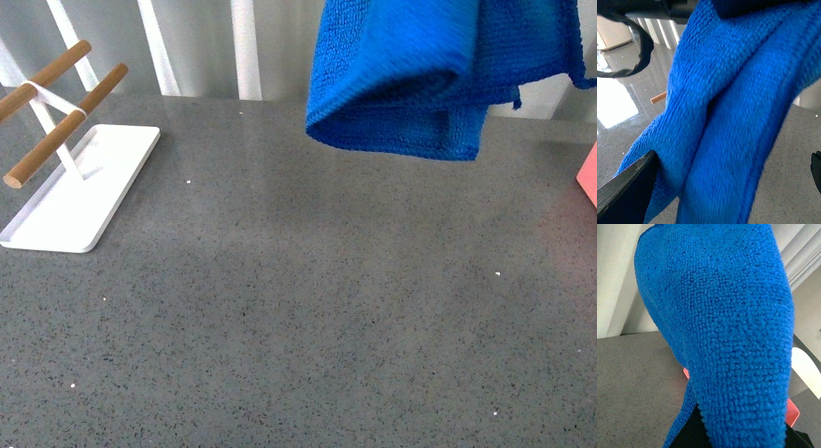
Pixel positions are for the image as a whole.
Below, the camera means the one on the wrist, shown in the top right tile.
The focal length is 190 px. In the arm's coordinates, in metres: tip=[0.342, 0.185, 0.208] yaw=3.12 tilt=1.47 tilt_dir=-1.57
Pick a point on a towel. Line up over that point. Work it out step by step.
Towel: pixel (743, 102)
Going straight down, the gripper lands at: (729, 155)
Error right in the picture ≈ 0.009 m
Error up in the picture ≈ -0.005 m (measured parallel to the ground, though from here the point appears above the landing spot)
Picture right, in the arm's axes = (cos(yaw), sin(yaw)) = (cos(3.12), sin(3.12)) = (-1.000, 0.022)
Picture up, in the arm's axes = (-sin(yaw), cos(yaw)) = (-0.022, -1.000)
Move = error right · picture right + error up · picture up = 0.009 · (-1.000, 0.022) + (-0.005) · (-0.022, -1.000) = (-0.009, 0.005) m
New position = tip + move = (0.342, 0.185) + (-0.009, 0.005) = (0.333, 0.190) m
Length of the move = √((-0.009)² + 0.005²) = 0.010 m
Lined up already (within 0.02 m)? 0.010 < 0.02, so yes
